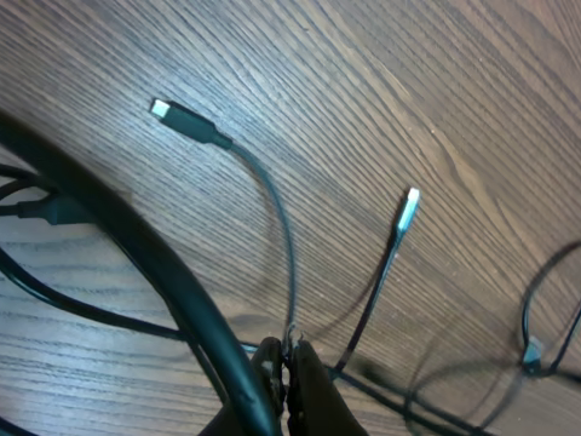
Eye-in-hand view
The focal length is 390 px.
nearer of point (52, 241) and point (413, 19) - Point (52, 241).
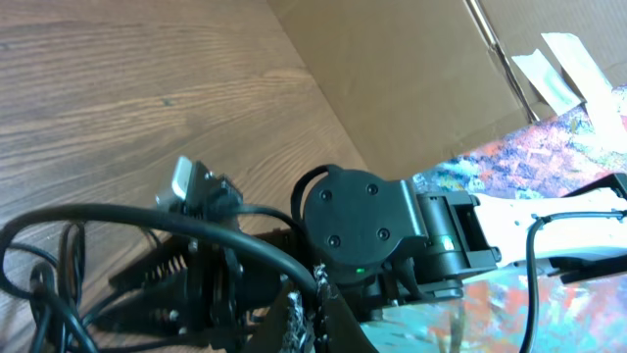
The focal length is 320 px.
nearer of point (348, 253) and point (119, 145) - Point (348, 253).
